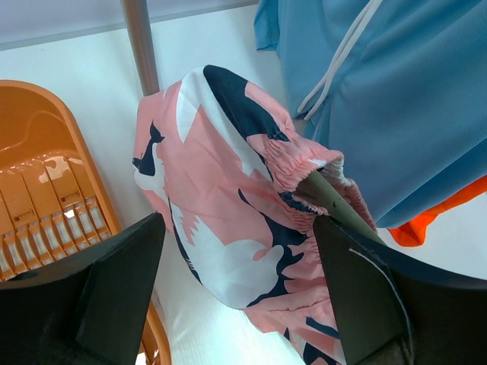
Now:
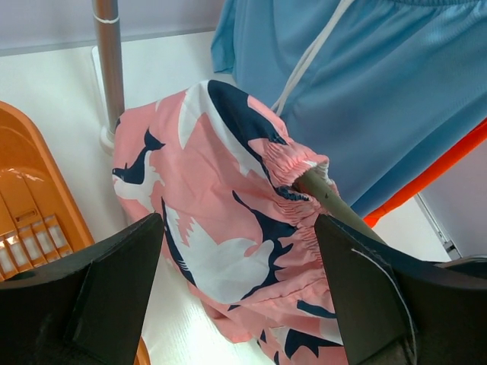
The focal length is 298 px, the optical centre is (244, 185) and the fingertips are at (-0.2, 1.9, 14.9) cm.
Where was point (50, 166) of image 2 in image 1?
[82, 151]
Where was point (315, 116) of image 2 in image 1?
[365, 96]
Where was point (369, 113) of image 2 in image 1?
[432, 92]
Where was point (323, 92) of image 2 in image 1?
[375, 67]
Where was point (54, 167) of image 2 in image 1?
[85, 153]
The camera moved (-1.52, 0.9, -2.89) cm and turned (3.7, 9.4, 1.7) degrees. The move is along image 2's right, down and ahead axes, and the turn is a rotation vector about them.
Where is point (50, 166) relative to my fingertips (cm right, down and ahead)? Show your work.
Match in image 1: (82, 151)
Lens distortion: small
Without the rotation = (82, 151) rotated by (-3.7, -9.4, -1.7) degrees = (12, 174)
Parallax in x = 12 - 50 = -38 px
Pixels from centre = 12 - 244 = -232 px
Depth = (focal length * move right - pixels from centre * move ahead) / parallax = (298 * (-1.52) - (-232) * (-2.89)) / (-38) = (-452.96 - 670.48) / (-38) = -1123.44 / (-38) = 29.6 cm
Right of the camera ≈ -19.6 cm
Down from the camera ≈ -1.9 cm
From the fingertips = (right, down, depth) - fingertips = (-19.6, -1.9, 29.6) - (-0.2, 1.9, 14.9) = (-19.4, -3.8, 14.7) cm
Between the fingers? no
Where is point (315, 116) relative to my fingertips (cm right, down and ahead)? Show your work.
Match in image 1: (365, 96)
Lens distortion: small
Without the rotation = (365, 96) rotated by (-3.7, -9.4, -1.7) degrees = (307, 118)
Parallax in x = 307 - 315 = -8 px, too small to triangulate
Depth ≈ 37.5 cm
Right of the camera = (x - centre x) * depth / focal length = (315 - 244) * 37.5 / 298 = 8.9 cm
Down from the camera = (y - centre y) * depth / focal length = (116 - 185) * 37.5 / 298 = -8.7 cm
From the fingertips = (right, down, depth) - fingertips = (8.9, -8.7, 37.5) - (-0.2, 1.9, 14.9) = (9.1, -10.6, 22.6) cm
Between the fingers? no
